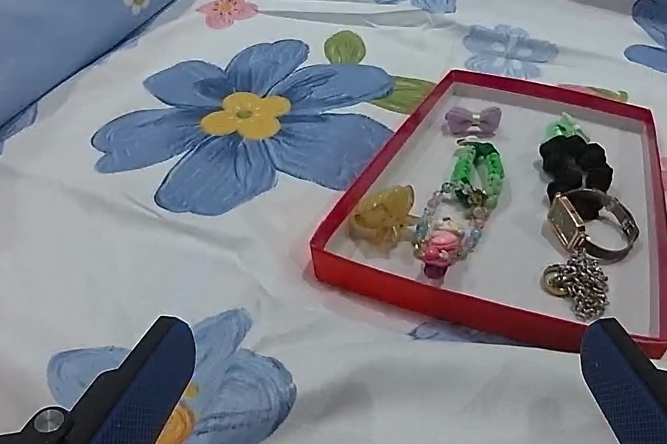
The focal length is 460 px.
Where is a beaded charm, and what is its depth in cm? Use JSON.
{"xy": [444, 243], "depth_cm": 27.8}
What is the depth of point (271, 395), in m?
0.158
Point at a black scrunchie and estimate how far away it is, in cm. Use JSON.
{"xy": [575, 163], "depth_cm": 35.4}
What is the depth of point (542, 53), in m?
0.513
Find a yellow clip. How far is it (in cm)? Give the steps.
Position in the image: (382, 210)
Opposite edges: (371, 244), (394, 186)
Apparent size = sqrt((394 - 371)^2 + (244 - 186)^2) = 62 px
Physical size: about 4.2 cm
Distance from the camera = focal length * physical size / apparent size = 460 * 4.2 / 62 = 31.2 cm
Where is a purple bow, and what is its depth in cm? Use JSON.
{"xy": [469, 119], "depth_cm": 40.5}
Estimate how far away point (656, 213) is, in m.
0.297
